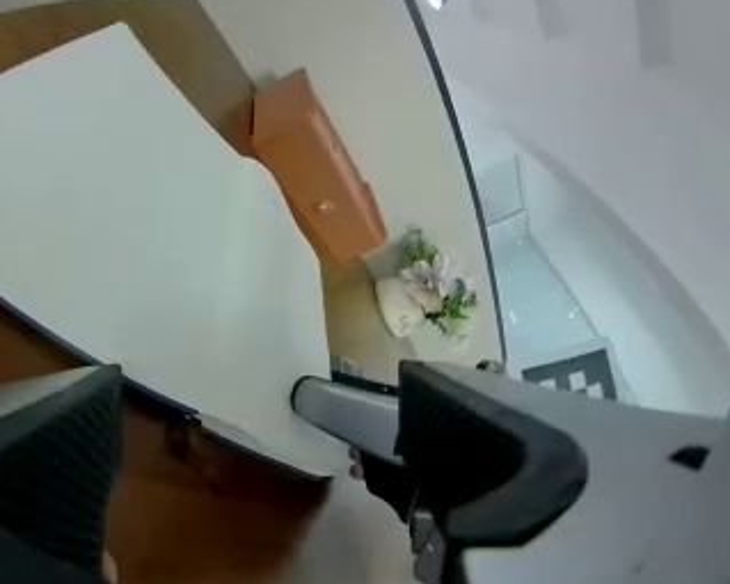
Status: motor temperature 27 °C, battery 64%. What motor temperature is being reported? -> 27 °C
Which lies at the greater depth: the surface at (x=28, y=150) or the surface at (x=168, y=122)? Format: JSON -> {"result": "surface at (x=168, y=122)"}
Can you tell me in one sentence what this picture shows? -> A tilted, wide-angle view from a gripper shows a large white surface, an orange-brown box-like piece with a small knob, and flowers in a pale vase.
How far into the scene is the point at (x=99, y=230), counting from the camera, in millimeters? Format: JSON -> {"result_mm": 104}
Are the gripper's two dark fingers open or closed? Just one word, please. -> Open
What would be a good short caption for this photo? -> A gripper's tilted view of a room with a vase of flowers.
